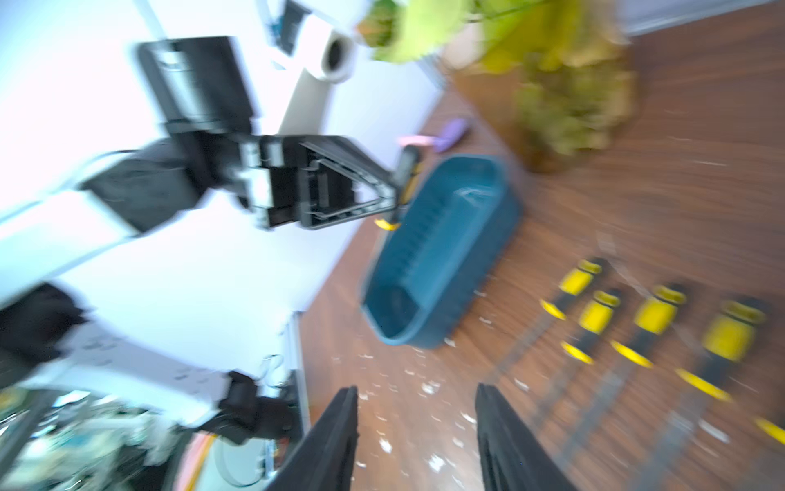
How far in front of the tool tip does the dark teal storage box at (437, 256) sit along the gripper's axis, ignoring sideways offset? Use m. 0.317 m
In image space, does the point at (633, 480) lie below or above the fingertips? Below
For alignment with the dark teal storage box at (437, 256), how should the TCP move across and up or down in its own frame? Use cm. Right 5.4 cm, down 11.8 cm
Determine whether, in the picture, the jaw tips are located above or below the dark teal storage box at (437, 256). Below
